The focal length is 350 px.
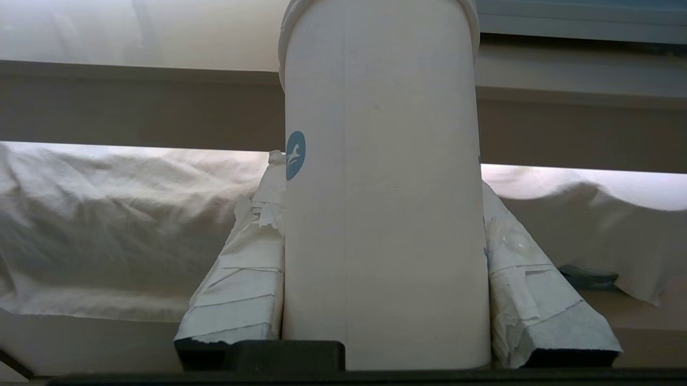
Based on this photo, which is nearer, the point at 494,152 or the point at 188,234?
the point at 494,152

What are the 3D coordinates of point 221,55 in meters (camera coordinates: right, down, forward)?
(-0.135, -0.151, 0.375)

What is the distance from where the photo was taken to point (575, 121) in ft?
1.259

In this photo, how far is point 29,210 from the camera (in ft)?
2.188

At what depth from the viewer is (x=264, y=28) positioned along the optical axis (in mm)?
447

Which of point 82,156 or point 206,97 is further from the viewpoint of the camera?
point 82,156

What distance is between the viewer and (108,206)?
663 millimetres

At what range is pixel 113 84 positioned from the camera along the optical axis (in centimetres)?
36.6

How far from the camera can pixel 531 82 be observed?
0.367m

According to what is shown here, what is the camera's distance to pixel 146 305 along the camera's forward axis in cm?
69.1

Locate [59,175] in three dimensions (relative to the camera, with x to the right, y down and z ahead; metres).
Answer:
(-0.565, -0.038, 0.683)

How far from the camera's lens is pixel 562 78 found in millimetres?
380

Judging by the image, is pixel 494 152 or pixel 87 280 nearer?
pixel 494 152

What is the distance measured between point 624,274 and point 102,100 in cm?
92.1

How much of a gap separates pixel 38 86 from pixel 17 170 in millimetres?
448

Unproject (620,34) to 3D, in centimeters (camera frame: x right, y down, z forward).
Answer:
(34.4, -20.2, 43.5)

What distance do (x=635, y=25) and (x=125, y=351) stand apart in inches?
44.59

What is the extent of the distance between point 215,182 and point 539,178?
24.22 inches

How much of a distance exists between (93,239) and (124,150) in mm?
187

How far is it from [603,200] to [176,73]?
70.7 centimetres

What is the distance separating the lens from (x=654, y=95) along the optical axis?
0.359 meters
